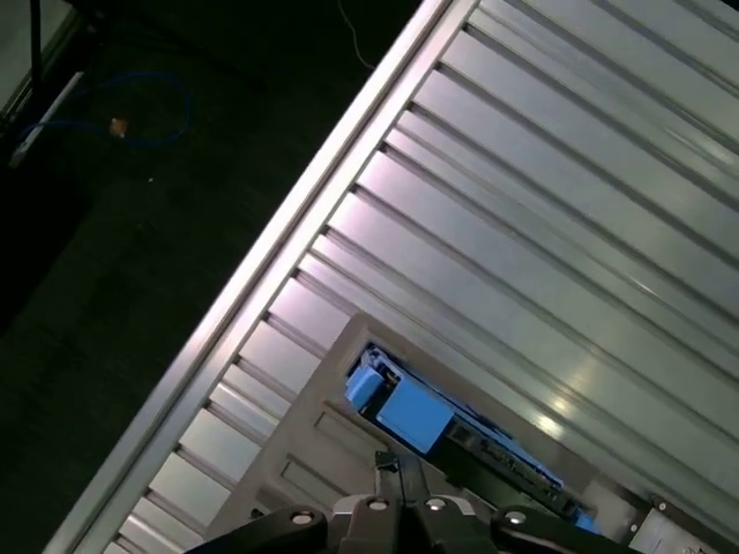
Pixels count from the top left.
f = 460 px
The surface at (219, 233) is how far from the camera?
1147 millimetres from the camera.
What's nearer the camera in this picture, the surface at (168, 477) or the surface at (157, 197)?
That would be the surface at (168, 477).
How far from the camera would you say the surface at (122, 298) is?
Around 1134 millimetres.
